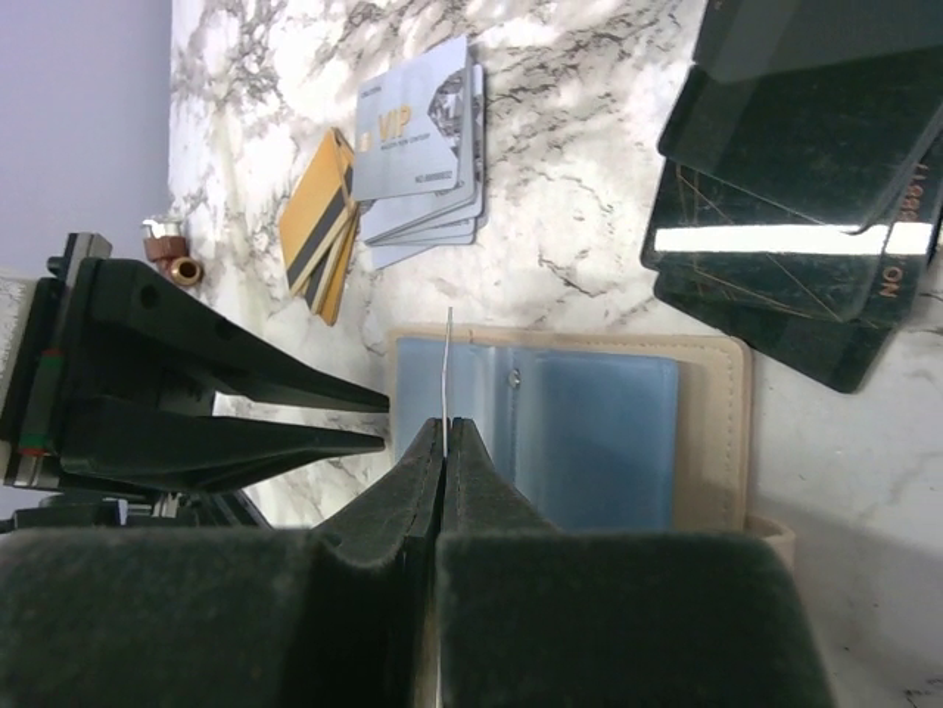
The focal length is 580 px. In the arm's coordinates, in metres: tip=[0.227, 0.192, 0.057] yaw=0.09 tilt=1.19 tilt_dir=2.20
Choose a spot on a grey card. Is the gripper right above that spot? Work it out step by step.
Grey card: pixel (410, 109)
Going straight down, the gripper lands at: (555, 425)
Gap right in the image ≈ -0.075 m
Gap up in the image ≈ 0.124 m
Image right, in the arm's axes = (cos(yaw), sin(yaw)) = (cos(0.09), sin(0.09)) = (0.996, 0.090)
Image up, in the arm's axes = (-sin(yaw), cos(yaw)) = (-0.090, 0.996)
Move = gap right × image right + gap up × image up = -0.075 × (0.996, 0.090) + 0.124 × (-0.090, 0.996) = (-0.086, 0.117) m
Target = tip + move = (0.227, 0.192) + (-0.086, 0.117) = (0.141, 0.309) m
Length of the move = √((-0.086)² + 0.117²) = 0.145 m
Lined up (within 0.02 m)? 0.145 ≥ 0.02, so no
